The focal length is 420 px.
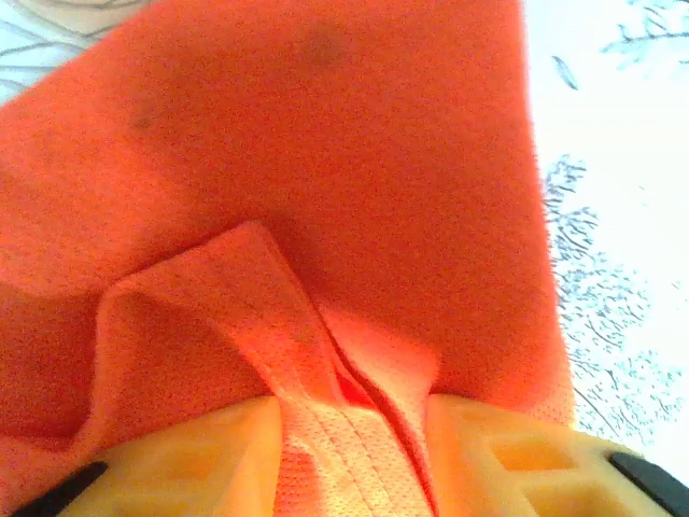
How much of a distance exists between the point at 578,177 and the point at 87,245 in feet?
0.332

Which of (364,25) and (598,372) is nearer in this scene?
(364,25)

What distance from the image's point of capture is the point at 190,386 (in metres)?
0.083

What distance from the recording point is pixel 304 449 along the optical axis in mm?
89

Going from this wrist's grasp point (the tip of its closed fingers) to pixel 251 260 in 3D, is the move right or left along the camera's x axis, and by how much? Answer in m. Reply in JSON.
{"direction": "left", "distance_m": 0.020}

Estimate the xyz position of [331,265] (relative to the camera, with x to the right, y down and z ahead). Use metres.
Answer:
(-0.003, 0.001, 0.084)

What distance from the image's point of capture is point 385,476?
0.307 ft

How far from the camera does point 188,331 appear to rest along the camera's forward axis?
0.081 m

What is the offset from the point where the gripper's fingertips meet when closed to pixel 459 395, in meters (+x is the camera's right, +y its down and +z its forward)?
(0.023, -0.003, 0.001)

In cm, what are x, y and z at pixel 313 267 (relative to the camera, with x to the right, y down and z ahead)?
(-0.7, 0.2, 8.4)

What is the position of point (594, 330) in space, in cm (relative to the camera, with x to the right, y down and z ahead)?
(6.5, 1.9, 10.9)

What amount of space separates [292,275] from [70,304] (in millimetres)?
41

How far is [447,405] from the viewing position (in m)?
0.084

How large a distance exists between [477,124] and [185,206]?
0.059m

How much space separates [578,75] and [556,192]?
24 millimetres

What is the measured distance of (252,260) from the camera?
80 mm

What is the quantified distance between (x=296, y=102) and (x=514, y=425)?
7.0cm

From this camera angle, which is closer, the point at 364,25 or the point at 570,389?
the point at 364,25

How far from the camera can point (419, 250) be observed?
8.6 centimetres

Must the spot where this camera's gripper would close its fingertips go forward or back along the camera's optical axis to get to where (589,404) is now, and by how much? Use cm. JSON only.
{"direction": "forward", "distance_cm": 2.5}

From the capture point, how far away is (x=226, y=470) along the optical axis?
0.063 metres

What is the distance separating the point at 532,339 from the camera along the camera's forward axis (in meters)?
0.094

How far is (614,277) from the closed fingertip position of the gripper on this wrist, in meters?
0.072
